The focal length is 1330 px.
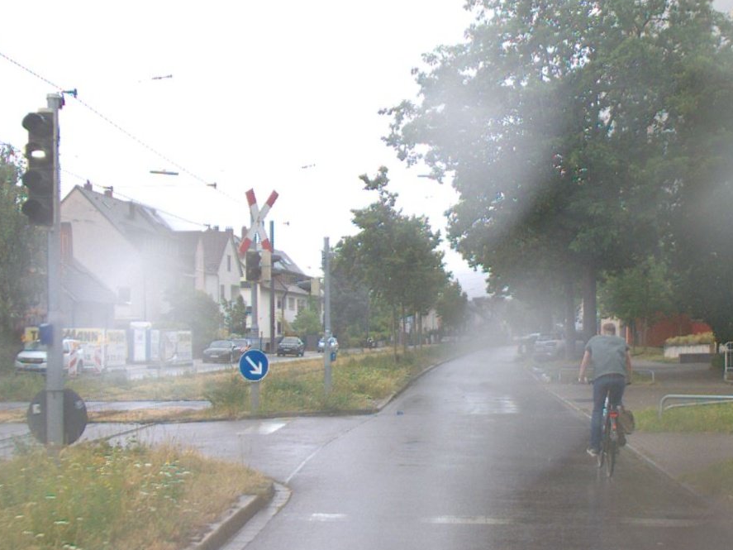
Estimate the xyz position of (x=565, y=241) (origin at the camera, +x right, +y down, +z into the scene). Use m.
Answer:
(6.84, -1.09, 45.42)

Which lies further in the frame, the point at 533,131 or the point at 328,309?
the point at 533,131

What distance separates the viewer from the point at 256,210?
2623 centimetres

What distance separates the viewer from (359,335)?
86.6 ft

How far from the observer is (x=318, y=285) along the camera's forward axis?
30.8 m

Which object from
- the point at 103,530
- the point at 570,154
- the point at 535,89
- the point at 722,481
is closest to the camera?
the point at 103,530

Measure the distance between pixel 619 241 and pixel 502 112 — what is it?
205 inches

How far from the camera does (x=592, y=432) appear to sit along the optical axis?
14648mm

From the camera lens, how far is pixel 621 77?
40.0 m

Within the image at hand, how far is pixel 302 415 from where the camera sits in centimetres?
2561

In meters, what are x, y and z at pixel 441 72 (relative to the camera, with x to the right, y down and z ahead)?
(2.39, -6.09, 42.43)

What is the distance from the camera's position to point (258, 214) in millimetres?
26345

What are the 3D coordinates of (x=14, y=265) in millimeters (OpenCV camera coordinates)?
(-14534, -358, 56872)

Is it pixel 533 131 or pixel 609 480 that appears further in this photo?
pixel 533 131

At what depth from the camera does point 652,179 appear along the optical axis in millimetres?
42847

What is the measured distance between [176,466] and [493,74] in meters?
32.4

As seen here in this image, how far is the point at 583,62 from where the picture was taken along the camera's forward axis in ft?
159

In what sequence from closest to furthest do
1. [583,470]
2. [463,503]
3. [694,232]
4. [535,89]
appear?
[463,503]
[583,470]
[535,89]
[694,232]

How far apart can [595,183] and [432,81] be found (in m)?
6.59

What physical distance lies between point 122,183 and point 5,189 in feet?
92.7

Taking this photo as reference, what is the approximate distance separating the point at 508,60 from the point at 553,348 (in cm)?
2131

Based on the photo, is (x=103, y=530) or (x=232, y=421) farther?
(x=232, y=421)

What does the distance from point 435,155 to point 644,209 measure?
6804 mm
